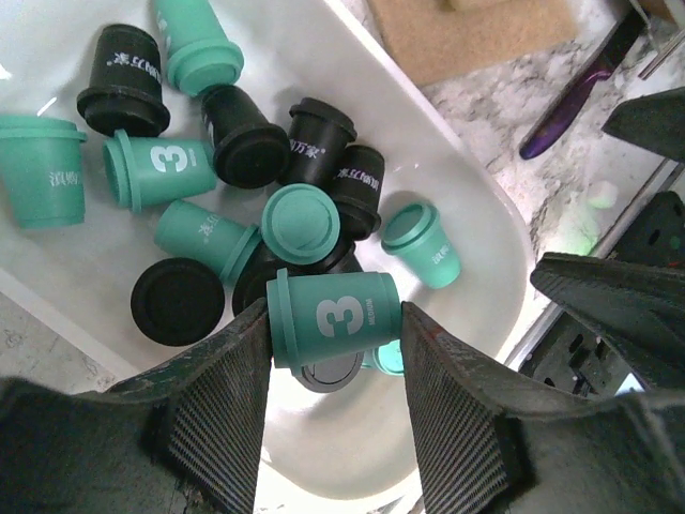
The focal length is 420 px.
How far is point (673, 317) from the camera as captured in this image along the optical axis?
111 millimetres

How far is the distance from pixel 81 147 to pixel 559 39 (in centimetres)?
30.6

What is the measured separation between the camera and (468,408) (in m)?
0.064

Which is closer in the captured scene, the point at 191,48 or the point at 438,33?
the point at 191,48

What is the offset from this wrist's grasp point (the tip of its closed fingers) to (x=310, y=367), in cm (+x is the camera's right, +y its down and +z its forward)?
(-0.8, 3.1, 3.9)

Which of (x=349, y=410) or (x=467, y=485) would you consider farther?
(x=349, y=410)

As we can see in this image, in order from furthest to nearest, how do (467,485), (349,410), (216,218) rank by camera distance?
1. (349,410)
2. (216,218)
3. (467,485)

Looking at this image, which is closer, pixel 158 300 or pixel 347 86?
pixel 158 300

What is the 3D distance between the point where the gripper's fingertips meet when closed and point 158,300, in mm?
69

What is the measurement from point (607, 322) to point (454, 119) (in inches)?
6.64

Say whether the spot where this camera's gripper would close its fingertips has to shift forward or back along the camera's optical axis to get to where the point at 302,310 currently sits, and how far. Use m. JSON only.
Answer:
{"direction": "back", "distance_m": 0.019}

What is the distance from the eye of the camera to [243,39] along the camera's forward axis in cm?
21.4

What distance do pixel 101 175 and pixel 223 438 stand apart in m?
0.156

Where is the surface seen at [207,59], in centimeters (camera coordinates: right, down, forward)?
(-5.9, -8.8, 18.3)

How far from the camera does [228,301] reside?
0.194m

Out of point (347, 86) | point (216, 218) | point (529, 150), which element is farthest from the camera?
point (529, 150)

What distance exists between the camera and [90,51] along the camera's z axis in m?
0.189

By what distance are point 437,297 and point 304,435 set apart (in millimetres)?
106

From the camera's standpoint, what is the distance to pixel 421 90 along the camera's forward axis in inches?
9.86

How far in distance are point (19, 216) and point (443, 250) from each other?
194 millimetres

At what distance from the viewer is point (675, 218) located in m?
0.316

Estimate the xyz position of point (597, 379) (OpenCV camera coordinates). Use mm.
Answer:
(175, 83, 283)

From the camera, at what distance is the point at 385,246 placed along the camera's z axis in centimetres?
23.1

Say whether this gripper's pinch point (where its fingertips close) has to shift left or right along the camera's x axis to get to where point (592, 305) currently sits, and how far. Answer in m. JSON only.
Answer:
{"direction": "right", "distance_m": 0.083}

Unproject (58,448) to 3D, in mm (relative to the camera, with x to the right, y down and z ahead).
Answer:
(-27, 18, 40)

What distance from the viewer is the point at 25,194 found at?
16.3 cm

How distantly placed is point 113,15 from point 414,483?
0.250 metres
